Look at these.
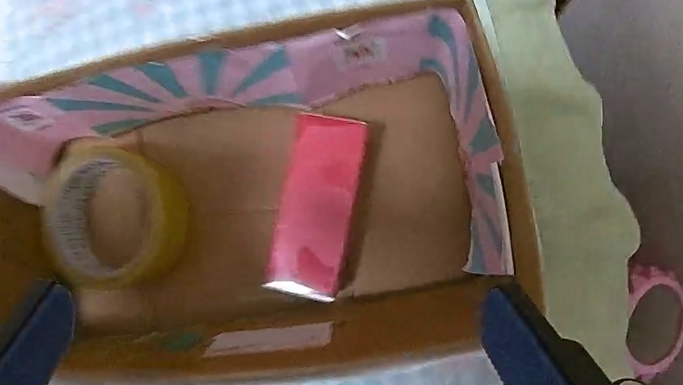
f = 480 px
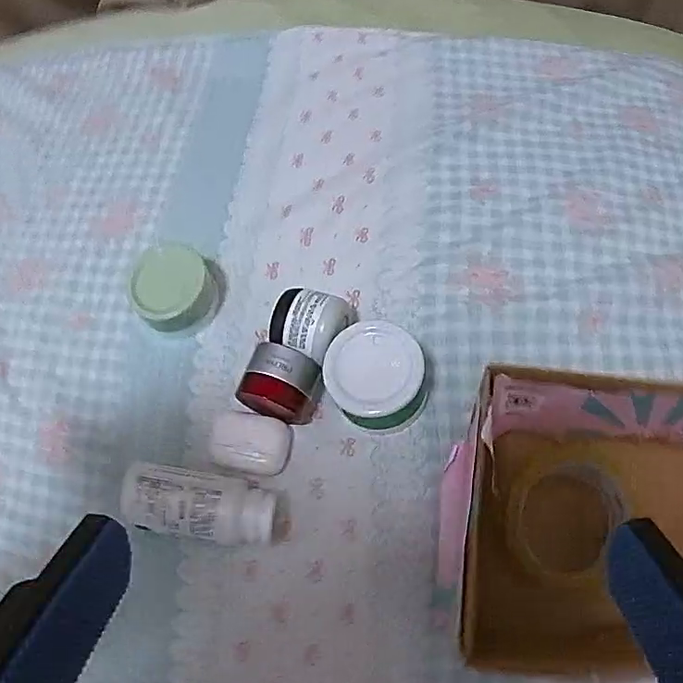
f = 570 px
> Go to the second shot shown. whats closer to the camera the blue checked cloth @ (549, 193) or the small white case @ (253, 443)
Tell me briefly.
The small white case, I think.
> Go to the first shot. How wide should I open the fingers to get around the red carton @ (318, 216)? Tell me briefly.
Probably around 0.044 meters.
